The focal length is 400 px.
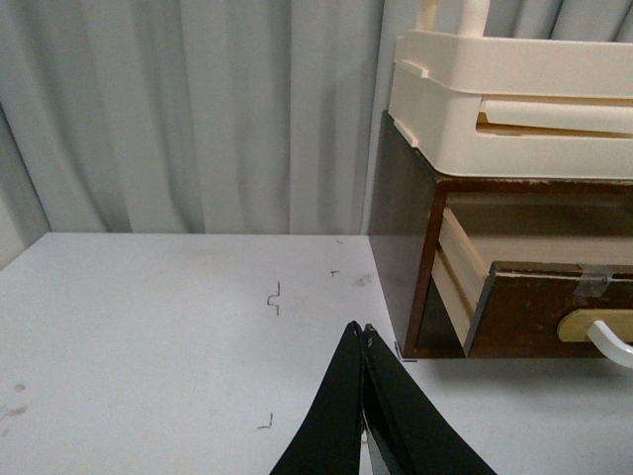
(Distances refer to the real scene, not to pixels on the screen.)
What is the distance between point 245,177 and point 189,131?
106mm

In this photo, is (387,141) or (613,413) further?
(387,141)

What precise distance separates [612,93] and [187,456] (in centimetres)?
46.4

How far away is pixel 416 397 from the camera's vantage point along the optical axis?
0.073 meters

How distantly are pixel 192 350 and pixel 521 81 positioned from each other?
417 millimetres

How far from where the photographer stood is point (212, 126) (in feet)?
1.869

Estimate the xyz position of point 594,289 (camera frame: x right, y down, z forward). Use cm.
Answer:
(17.6, 2.9, 24.7)

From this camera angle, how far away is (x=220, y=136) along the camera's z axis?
578 millimetres

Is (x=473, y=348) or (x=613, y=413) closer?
(x=473, y=348)

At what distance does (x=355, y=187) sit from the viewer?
0.635 meters

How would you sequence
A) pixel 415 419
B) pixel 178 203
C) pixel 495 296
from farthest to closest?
pixel 178 203 > pixel 495 296 > pixel 415 419

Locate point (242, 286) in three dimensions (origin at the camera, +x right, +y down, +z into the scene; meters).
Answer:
(-0.103, 0.061, 0.556)

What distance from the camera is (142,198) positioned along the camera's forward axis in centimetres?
62.5

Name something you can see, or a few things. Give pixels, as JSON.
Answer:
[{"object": "dark brown wooden cabinet", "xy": [401, 228]}]

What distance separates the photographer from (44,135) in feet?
1.841

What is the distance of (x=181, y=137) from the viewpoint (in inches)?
22.91

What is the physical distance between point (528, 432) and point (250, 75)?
53.0cm

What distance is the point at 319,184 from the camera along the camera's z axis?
24.69 inches
